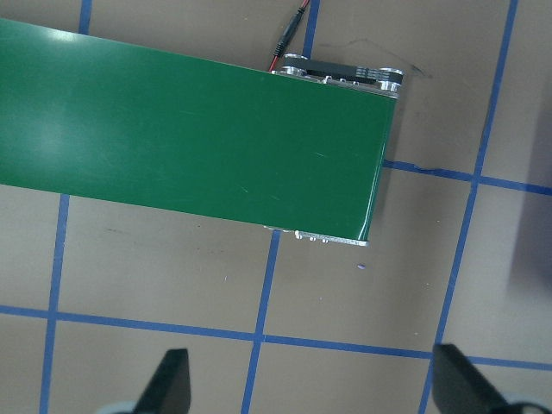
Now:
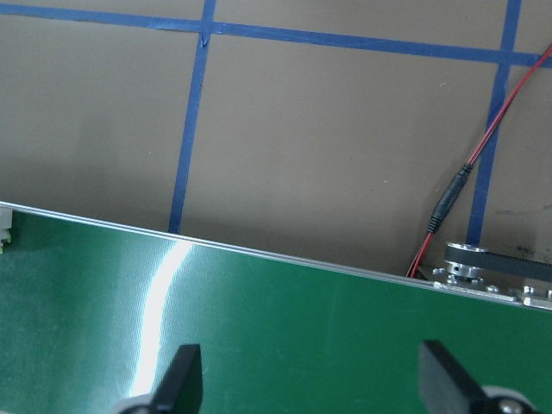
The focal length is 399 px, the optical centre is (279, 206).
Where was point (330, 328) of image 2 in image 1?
[203, 100]
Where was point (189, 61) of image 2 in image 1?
out of view
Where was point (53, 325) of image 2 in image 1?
out of view
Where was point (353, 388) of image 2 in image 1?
[219, 141]
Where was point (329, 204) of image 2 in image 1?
[205, 34]
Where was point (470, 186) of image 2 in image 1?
[303, 25]
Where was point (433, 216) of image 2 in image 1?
[278, 44]
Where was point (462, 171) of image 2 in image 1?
[298, 12]
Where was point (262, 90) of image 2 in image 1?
out of view
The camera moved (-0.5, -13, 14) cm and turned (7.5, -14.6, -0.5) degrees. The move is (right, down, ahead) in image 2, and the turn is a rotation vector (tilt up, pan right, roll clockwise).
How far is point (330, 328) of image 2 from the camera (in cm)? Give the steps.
Same point in image 1: (203, 100)
Lens distortion: small
Without the rotation = (203, 100) rotated by (-7.5, 14.6, 0.5) degrees = (307, 156)
Parallax in y = 156 - 328 = -172 px
Pixels from centre = 156 - 206 = -50 px
Depth = (focal length × move down - pixels from centre × move ahead) / parallax = (399 × (-13) - (-50) × 14) / (-172) = (-5187 - (-700)) / (-172) = -4487 / (-172) = 26.1 cm
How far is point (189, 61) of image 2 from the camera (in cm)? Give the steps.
Same point in image 1: out of view, so can't triangulate
Depth by eye ≈ 34.5 cm
